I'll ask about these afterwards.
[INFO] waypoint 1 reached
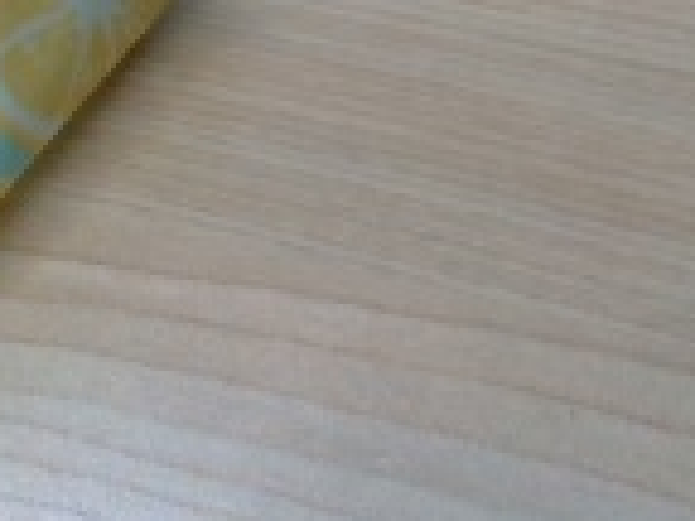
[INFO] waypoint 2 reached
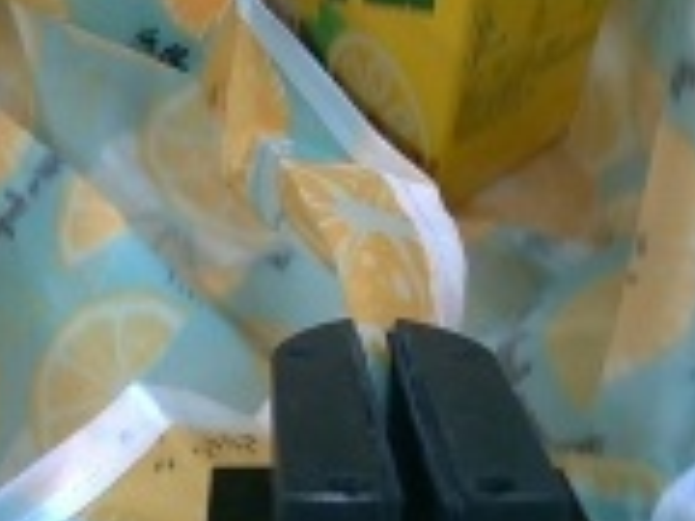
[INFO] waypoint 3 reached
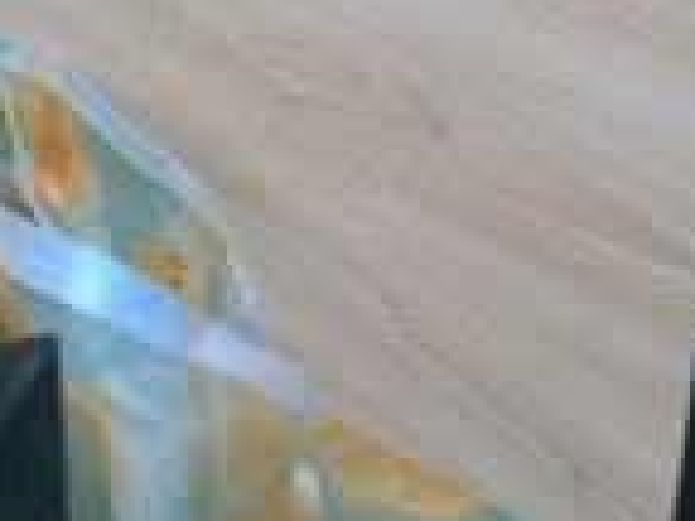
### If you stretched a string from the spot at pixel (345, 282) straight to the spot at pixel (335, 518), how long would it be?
66 mm

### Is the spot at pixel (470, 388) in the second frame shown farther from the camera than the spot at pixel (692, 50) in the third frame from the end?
No

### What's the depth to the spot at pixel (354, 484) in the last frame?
195 mm

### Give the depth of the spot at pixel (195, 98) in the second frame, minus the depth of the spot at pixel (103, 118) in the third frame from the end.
34 mm

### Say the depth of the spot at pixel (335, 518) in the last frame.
189 mm

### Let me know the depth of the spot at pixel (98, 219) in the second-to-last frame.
184 mm

